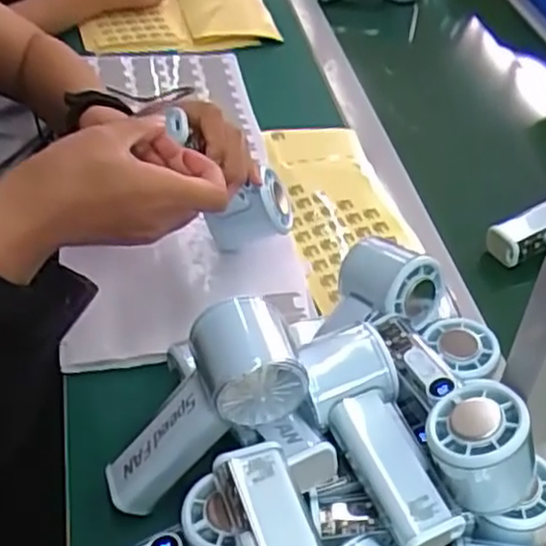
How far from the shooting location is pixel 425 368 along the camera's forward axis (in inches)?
17.54

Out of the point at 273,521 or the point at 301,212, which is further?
the point at 301,212

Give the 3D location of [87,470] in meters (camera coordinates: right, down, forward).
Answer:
(-0.152, 0.165, 0.619)

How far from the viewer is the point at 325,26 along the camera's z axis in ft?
3.80

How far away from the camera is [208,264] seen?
0.67m

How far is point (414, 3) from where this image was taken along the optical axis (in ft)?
3.90

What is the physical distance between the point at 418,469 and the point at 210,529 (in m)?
0.12

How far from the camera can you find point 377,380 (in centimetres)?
45.3

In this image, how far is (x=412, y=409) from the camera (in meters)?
0.49

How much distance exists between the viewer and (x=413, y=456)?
16.27 inches

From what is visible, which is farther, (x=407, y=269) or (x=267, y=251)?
(x=267, y=251)

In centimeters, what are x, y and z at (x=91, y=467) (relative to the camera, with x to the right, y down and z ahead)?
(-14.9, 16.3, 62.0)

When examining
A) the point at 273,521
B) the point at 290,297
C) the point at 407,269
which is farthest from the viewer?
the point at 290,297

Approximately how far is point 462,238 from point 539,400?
33.95 inches

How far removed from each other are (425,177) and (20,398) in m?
0.84

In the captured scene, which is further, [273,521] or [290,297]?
[290,297]

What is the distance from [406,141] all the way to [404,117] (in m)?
0.05

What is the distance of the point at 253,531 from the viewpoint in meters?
0.37

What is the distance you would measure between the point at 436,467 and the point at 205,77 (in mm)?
642

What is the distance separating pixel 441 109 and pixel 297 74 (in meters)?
0.26

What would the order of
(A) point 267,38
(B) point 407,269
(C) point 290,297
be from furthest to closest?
(A) point 267,38, (C) point 290,297, (B) point 407,269

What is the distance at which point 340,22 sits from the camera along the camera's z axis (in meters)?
1.20

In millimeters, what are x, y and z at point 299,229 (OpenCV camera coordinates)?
(28, -37, 705)
